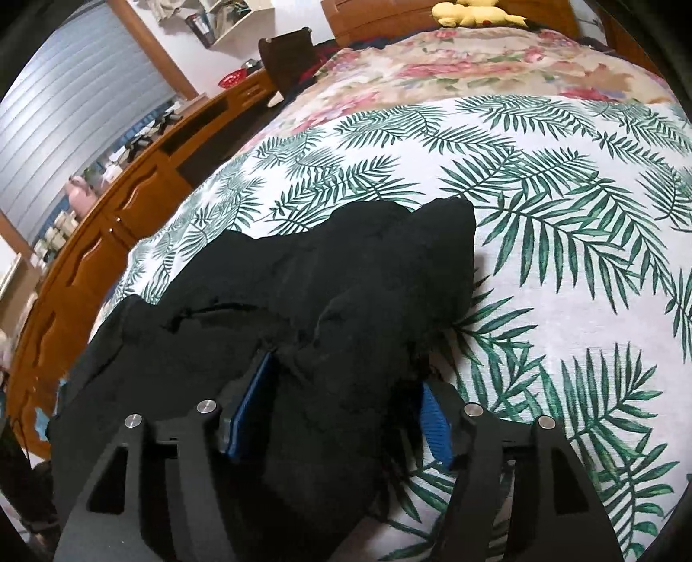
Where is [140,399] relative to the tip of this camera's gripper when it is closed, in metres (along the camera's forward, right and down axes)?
(0.032, -0.167, 0.057)

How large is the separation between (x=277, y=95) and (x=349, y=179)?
1.525 meters

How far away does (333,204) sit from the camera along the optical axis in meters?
0.255

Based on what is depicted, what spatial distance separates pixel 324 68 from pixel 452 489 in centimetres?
148.6

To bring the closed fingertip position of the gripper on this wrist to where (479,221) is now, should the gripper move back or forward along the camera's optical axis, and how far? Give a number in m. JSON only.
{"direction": "forward", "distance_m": 0.036}

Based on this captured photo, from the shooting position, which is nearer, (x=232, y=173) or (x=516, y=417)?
(x=516, y=417)

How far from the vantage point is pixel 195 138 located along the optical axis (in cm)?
104.9

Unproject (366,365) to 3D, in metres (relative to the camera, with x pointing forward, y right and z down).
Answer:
(0.096, 0.010, 0.029)

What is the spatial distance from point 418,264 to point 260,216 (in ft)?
0.834

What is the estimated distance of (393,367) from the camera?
95 millimetres

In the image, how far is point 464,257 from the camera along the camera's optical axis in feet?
0.386

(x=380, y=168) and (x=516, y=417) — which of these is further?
(x=380, y=168)

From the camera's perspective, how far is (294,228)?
26.3 centimetres

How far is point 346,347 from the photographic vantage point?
10.0 centimetres

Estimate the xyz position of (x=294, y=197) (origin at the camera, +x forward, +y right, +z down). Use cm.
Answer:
(29.9, -5.2, -10.6)

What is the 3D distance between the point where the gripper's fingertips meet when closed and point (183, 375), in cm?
12.9

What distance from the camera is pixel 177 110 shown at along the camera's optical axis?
3.935 ft

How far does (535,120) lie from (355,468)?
365 mm

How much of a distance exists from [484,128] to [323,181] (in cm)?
20.4

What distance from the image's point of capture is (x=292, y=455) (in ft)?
0.287

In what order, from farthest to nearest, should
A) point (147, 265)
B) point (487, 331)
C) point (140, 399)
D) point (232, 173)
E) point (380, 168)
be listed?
point (232, 173), point (147, 265), point (380, 168), point (140, 399), point (487, 331)

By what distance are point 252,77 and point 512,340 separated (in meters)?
1.863

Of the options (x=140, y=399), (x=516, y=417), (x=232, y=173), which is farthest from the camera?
(x=232, y=173)

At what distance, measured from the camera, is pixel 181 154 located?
3.286ft

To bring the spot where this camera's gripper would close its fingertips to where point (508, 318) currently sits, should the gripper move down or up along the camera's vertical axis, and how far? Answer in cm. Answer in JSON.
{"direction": "up", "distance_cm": 2.0}

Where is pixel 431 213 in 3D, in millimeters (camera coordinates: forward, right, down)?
(128, 48, -38)

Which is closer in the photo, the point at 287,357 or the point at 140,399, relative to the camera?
the point at 287,357
